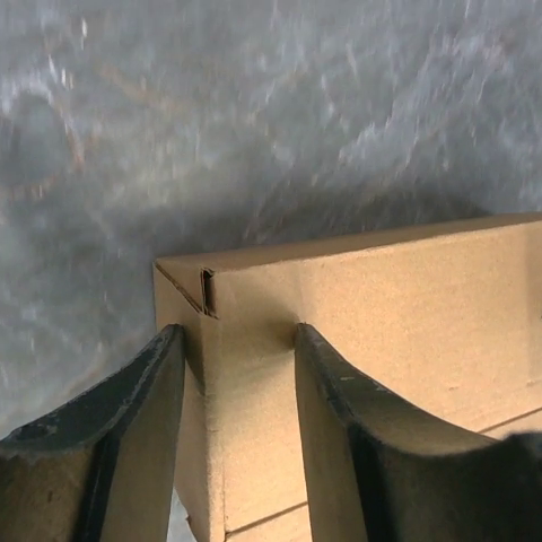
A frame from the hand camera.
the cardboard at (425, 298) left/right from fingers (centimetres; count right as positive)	6.5
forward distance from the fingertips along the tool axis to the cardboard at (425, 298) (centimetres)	2.0
